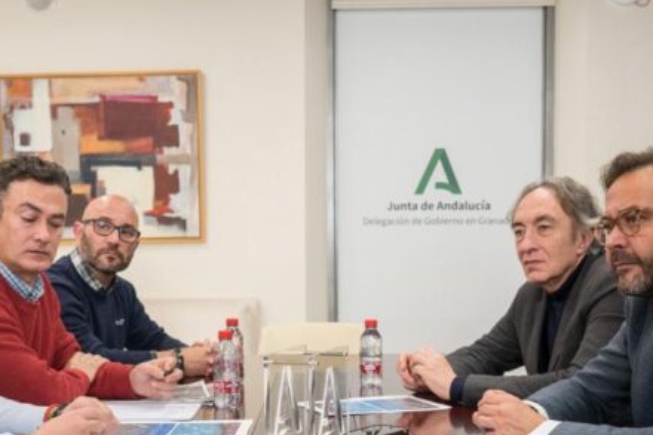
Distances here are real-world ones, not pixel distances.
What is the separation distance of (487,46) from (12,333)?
11.4ft

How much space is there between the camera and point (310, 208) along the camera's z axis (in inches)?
196

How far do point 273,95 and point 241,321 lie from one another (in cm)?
120

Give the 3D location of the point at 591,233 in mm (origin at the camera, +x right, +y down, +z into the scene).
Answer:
(894, 62, 3133)

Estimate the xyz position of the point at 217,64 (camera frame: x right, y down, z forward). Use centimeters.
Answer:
(-58, -79, 488)

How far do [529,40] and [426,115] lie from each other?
2.29ft

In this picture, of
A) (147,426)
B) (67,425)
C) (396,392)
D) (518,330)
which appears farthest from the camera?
(518,330)

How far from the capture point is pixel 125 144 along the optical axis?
4833mm

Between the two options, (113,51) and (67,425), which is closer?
(67,425)

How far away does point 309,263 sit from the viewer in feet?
16.1

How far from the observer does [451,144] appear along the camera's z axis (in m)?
5.26

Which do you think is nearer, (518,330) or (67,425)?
(67,425)

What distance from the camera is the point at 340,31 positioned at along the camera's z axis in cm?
529

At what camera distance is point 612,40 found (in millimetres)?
4923

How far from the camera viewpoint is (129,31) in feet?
16.0

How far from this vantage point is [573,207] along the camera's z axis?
313cm

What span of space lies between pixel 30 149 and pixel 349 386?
2.63 meters

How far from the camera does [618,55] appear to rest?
4927 mm

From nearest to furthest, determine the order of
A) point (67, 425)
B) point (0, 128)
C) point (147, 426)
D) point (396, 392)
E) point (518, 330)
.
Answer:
point (67, 425), point (147, 426), point (396, 392), point (518, 330), point (0, 128)

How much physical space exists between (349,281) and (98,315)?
180 cm

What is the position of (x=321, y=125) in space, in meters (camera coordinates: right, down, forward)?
(-0.03, -0.50, 5.15)

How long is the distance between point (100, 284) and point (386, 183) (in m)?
1.97
